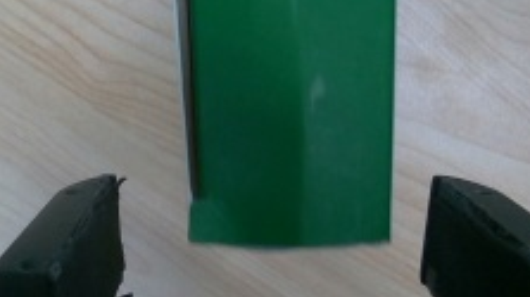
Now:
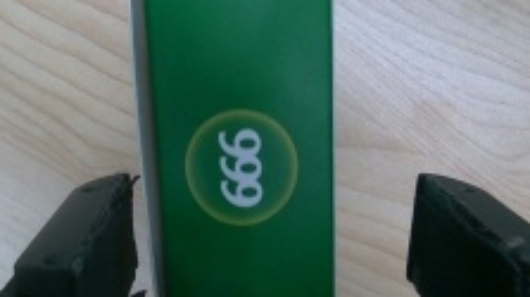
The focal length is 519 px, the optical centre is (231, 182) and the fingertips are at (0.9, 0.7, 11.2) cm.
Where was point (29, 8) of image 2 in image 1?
out of view
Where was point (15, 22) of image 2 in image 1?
out of view
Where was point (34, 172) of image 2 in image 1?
[39, 86]
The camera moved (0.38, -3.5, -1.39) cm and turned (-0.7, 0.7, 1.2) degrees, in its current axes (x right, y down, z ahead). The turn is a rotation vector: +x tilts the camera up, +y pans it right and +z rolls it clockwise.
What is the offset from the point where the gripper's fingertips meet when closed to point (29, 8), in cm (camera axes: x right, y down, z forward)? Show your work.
Same point in image 1: out of view, so can't triangulate
Depth: about 20.8 cm
Right of the camera = (x - centre x) * depth / focal length = (29 - 231) * 20.8 / 519 = -8.1 cm
Down from the camera = (y - centre y) * depth / focal length = (8 - 182) * 20.8 / 519 = -7.0 cm
Offset = (right, down, depth) - fingertips = (-8.1, -7.0, 20.8) - (0.9, 0.7, 11.2) = (-9.0, -7.7, 9.6) cm
Between the fingers? no
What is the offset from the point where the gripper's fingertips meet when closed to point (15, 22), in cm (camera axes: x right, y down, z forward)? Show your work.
Same point in image 1: out of view, so can't triangulate
Depth: about 20.9 cm
Right of the camera = (x - centre x) * depth / focal length = (15 - 231) * 20.9 / 519 = -8.7 cm
Down from the camera = (y - centre y) * depth / focal length = (22 - 182) * 20.9 / 519 = -6.4 cm
Offset = (right, down, depth) - fingertips = (-8.7, -6.4, 20.9) - (0.9, 0.7, 11.2) = (-9.6, -7.1, 9.7) cm
Between the fingers? no
